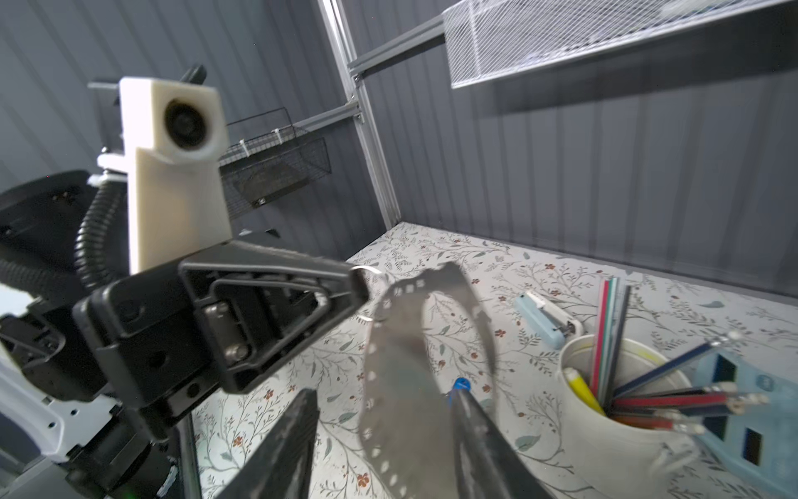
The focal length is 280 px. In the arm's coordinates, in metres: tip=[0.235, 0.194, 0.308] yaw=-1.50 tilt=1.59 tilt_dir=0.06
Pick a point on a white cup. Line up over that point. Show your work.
White cup: pixel (627, 460)
Where the gripper would land: below the image
Gap right in the image ≈ 0.158 m
Gap up in the image ≈ 0.075 m
Image right, in the arm's axes = (cos(yaw), sin(yaw)) = (cos(-1.50), sin(-1.50)) = (0.071, -0.997)
Image up, in the arm's axes = (-sin(yaw), cos(yaw)) = (0.997, 0.071)
Move = gap right · image right + gap up · image up = 0.158 · (0.071, -0.997) + 0.075 · (0.997, 0.071) = (0.086, -0.152) m
Goal = tip + move = (0.235, 0.194) + (0.086, -0.152) = (0.321, 0.042) m
Length of the move = √(0.086² + (-0.152)²) = 0.175 m
Lined up to begin with (within 0.02 m)? 0.175 ≥ 0.02, so no
